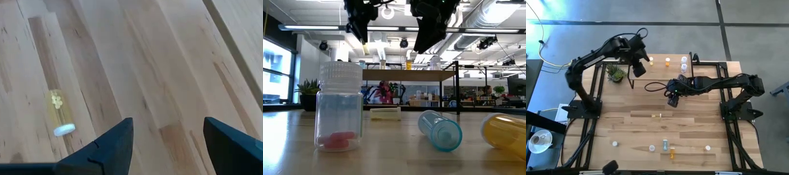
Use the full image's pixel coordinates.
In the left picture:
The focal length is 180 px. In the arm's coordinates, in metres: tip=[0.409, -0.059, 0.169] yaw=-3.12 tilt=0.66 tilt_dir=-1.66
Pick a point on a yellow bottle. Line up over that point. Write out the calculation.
Yellow bottle: at (59, 113)
Going straight down, the gripper lands at: (151, 139)
Gap right in the picture ≈ -0.137 m
Gap up in the picture ≈ 0.036 m
Picture right, in the arm's axes = (cos(yaw), sin(yaw)) = (cos(-3.12), sin(-3.12)) = (-1.000, -0.022)
Picture up, in the arm's axes = (-sin(yaw), cos(yaw)) = (0.022, -1.000)
Move = gap right · picture right + gap up · picture up = -0.137 · (-1.000, -0.022) + 0.036 · (0.022, -1.000) = (0.138, -0.033) m
Target = tip + move = (0.409, -0.059) + (0.138, -0.033) = (0.547, -0.092) m
Length of the move = √(0.138² + (-0.033)²) = 0.142 m
Already lined up (within 0.02 m)? 0.142 ≥ 0.02, so no
